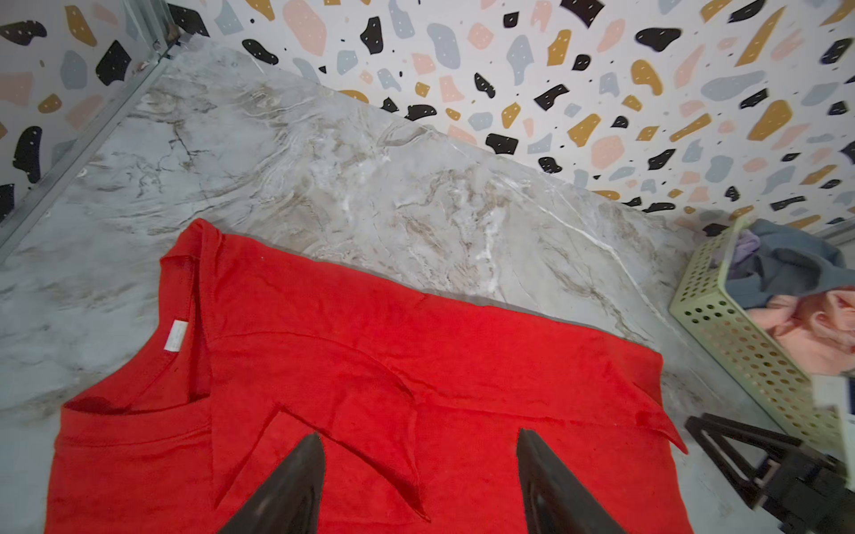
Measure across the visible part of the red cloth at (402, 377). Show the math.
True size ≈ 62.3 cm
Edges: (108, 377), (658, 377)
Size in pixels = 658 − 108 = 550 px
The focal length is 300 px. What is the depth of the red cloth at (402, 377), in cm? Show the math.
Distance from the camera = focal length × true size / size in pixels = 300 × 62.3 / 550 = 34.0 cm
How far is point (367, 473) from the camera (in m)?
0.274
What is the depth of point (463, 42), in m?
0.402
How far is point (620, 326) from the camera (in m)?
0.443
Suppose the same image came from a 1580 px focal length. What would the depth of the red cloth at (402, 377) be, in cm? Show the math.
Distance from the camera = focal length × true size / size in pixels = 1580 × 62.3 / 550 = 179.0 cm
